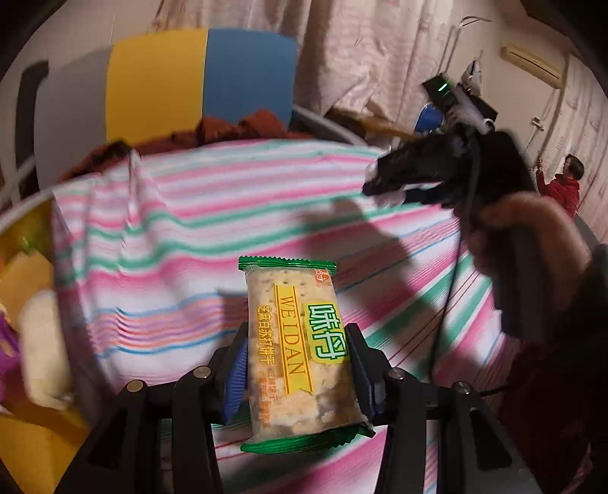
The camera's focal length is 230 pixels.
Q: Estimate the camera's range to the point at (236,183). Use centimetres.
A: 28.7
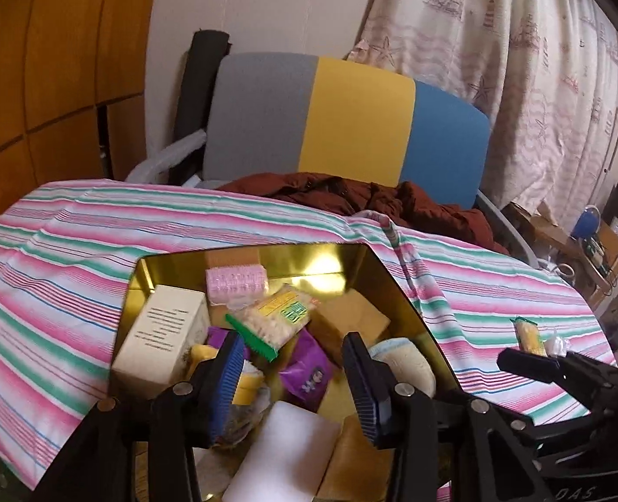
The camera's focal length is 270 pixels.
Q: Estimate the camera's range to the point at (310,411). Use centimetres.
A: 18.6
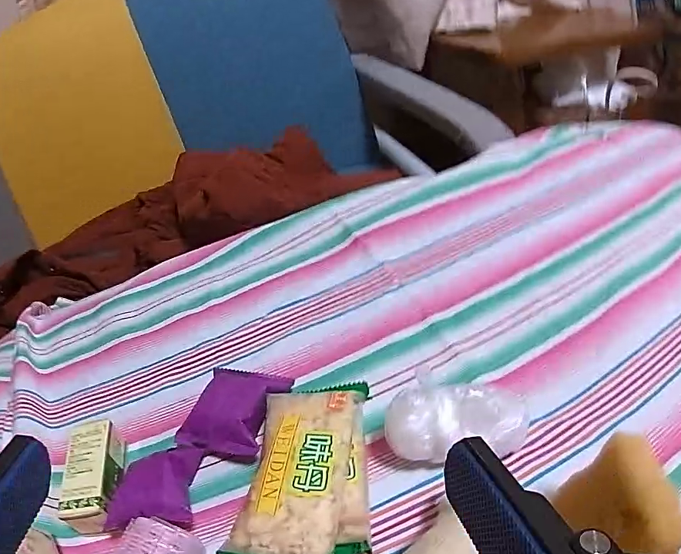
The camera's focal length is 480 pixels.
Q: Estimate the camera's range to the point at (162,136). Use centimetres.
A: 83.7
